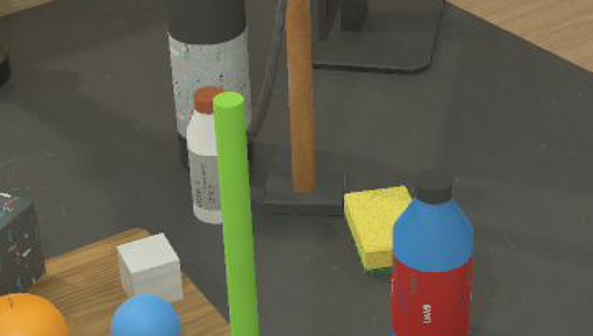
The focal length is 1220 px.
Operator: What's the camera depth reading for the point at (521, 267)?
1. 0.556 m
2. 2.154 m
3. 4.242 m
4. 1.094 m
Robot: 4
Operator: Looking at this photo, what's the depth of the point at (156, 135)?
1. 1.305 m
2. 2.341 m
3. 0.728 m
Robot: 1
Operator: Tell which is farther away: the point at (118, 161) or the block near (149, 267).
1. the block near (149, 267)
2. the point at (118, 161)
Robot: 2
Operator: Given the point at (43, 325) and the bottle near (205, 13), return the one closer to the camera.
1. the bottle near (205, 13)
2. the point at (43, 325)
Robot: 2
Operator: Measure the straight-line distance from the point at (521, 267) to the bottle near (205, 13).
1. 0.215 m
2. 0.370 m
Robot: 2
